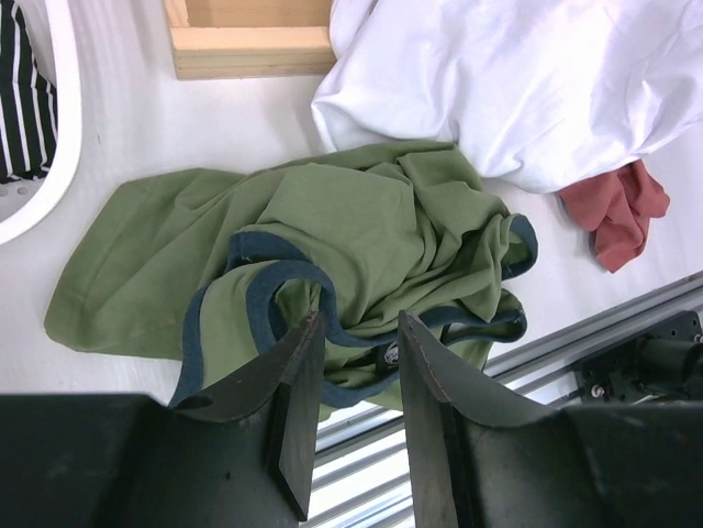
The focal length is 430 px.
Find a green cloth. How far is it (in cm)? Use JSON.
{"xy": [397, 219], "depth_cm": 31.9}
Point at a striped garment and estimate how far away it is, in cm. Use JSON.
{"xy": [28, 96], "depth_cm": 26.9}
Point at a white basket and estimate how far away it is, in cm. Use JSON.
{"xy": [52, 189], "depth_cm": 23.6}
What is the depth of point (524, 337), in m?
0.450
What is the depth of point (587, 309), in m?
0.479
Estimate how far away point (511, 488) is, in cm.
4.2
